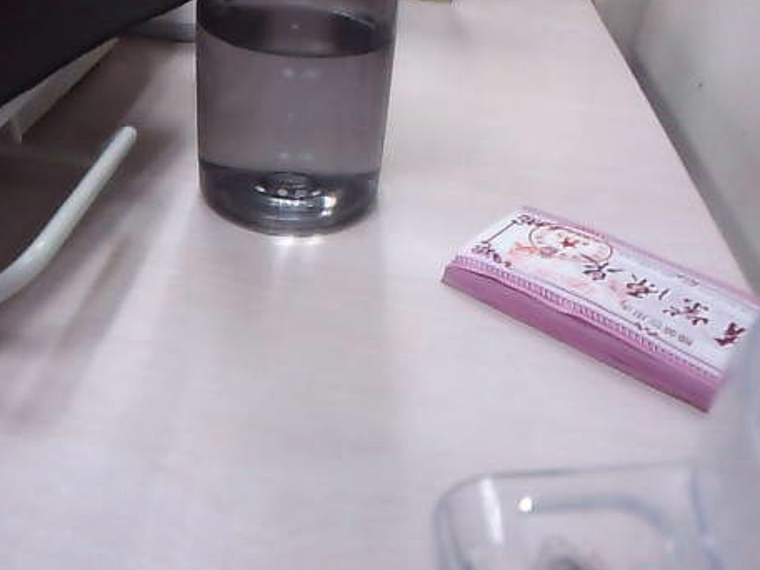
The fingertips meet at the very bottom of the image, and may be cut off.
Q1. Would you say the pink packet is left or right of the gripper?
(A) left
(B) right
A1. B

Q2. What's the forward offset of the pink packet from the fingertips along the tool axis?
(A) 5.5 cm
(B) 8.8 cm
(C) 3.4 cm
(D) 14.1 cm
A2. D

